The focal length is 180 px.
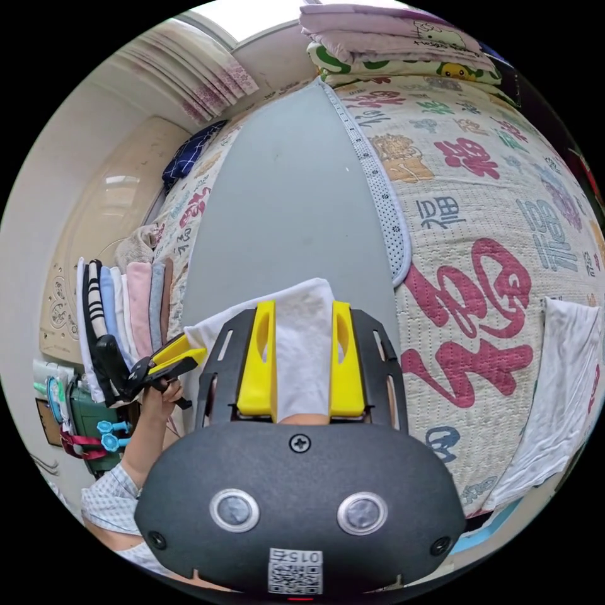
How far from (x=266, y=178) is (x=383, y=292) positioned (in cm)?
39.4

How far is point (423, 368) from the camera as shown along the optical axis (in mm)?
191

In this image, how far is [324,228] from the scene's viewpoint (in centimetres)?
27.1

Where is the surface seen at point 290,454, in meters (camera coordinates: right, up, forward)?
(-0.004, -0.042, 0.041)

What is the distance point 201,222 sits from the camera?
0.472 metres

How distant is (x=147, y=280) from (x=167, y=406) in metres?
0.410

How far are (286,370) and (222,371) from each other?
176 mm

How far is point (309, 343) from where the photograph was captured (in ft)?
0.752

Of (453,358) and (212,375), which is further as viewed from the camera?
(453,358)

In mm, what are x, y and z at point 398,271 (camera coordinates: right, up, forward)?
(129, 49, 219)

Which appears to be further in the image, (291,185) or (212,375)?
(291,185)

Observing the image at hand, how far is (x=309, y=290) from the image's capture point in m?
0.230

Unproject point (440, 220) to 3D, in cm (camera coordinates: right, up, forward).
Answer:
(21.0, 13.3, 20.4)

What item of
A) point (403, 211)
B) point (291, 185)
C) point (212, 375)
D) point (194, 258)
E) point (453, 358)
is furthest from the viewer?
point (194, 258)

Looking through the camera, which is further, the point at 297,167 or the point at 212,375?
the point at 297,167

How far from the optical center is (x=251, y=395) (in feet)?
0.208

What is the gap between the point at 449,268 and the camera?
193 mm

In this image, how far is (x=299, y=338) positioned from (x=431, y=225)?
0.852ft

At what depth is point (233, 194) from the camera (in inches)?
16.71

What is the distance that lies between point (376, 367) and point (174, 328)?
58.4cm

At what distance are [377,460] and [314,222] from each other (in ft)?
1.013

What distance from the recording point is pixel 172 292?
1.661 feet

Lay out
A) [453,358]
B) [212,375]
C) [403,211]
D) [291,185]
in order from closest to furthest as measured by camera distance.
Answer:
[212,375] → [453,358] → [403,211] → [291,185]
